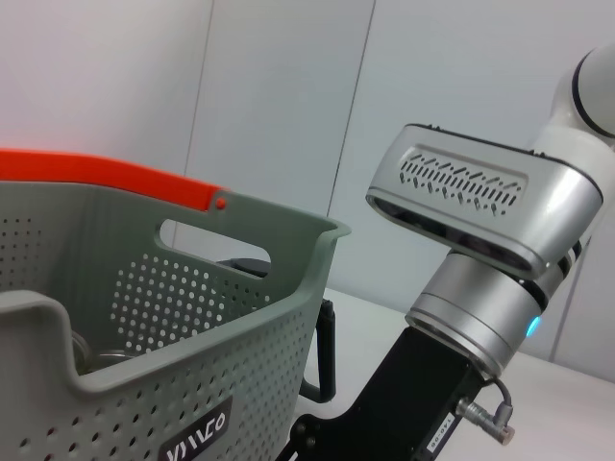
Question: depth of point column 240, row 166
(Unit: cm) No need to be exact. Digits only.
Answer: 73

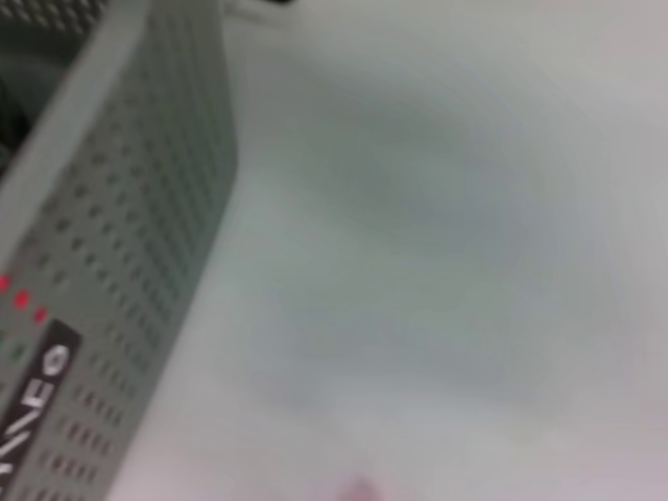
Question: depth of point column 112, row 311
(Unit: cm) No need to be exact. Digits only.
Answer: 20

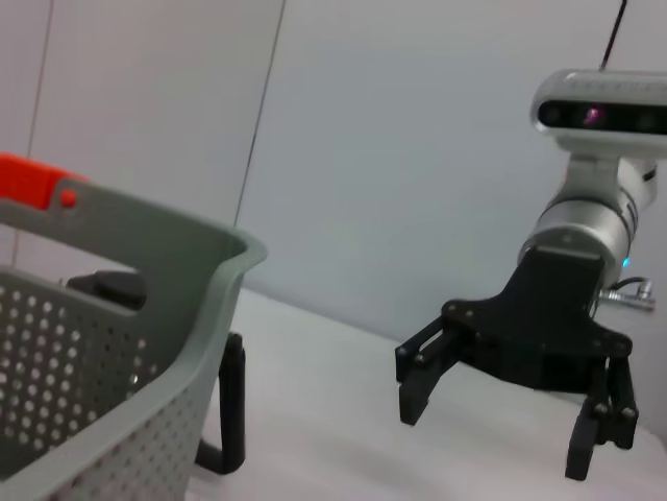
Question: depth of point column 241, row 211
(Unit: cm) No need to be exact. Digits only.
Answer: 84

